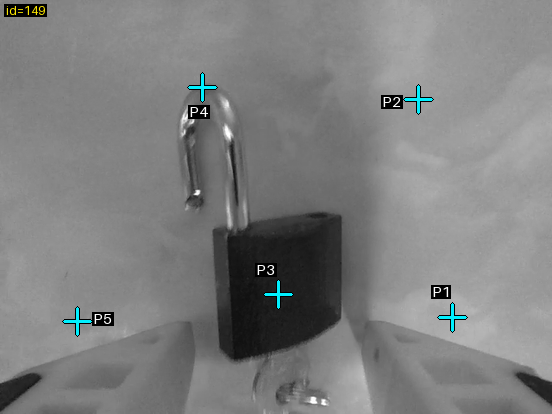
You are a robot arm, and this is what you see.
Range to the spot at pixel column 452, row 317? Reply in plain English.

Somewhere near 92 mm.

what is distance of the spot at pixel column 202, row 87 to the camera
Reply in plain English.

Roughly 84 mm.

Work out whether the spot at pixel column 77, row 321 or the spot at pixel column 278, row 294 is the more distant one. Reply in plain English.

The more distant is the spot at pixel column 77, row 321.

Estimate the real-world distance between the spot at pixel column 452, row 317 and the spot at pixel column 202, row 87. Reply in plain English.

Just about 90 mm.

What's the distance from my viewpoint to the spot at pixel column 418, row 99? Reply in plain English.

Estimated at 82 mm.

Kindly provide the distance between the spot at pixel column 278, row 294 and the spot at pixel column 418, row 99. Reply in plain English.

Somewhere around 58 mm.

